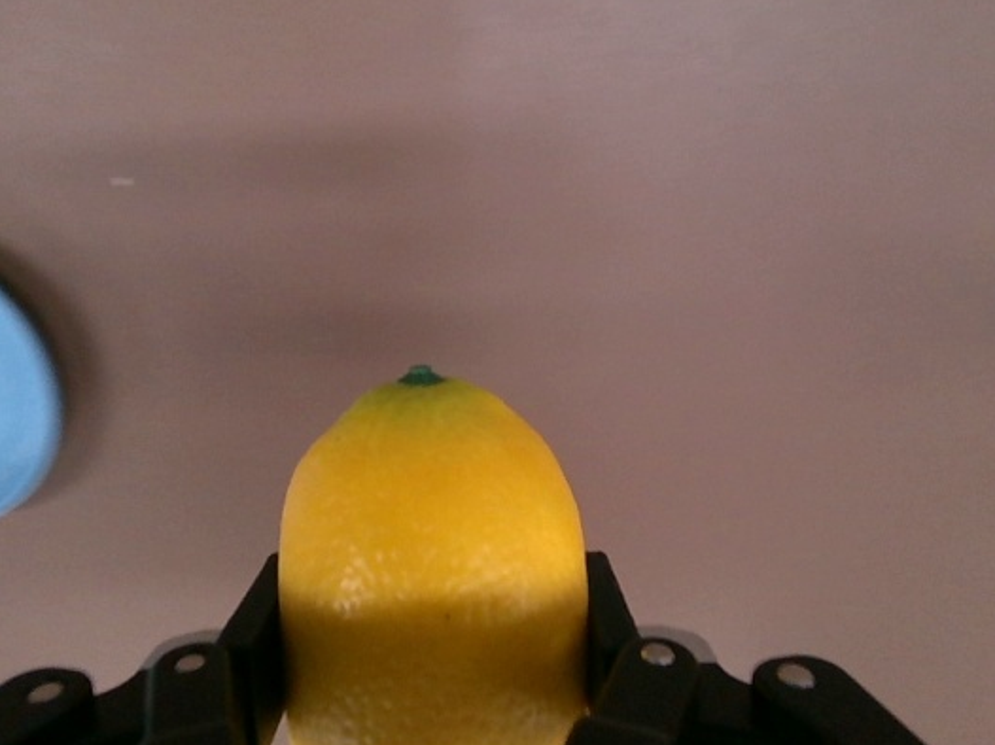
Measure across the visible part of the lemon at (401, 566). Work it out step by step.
Real size: about 5.4 cm
Opposite edges: (280, 566), (583, 566)
Size in pixels = 583 - 280 = 303 px
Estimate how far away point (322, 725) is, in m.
0.120
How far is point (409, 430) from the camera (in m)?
0.130
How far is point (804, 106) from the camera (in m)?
0.396
